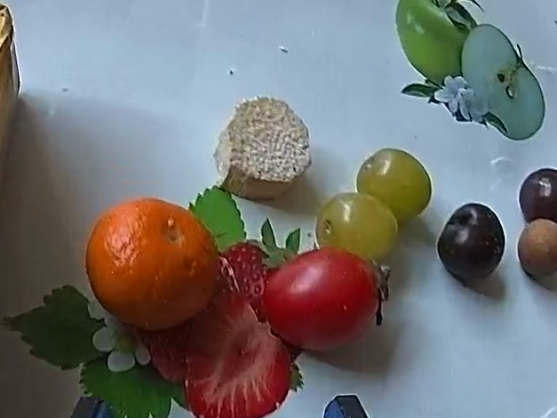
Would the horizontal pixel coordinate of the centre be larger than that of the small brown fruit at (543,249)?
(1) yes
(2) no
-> 2
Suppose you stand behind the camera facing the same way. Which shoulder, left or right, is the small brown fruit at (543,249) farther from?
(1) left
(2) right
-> 1
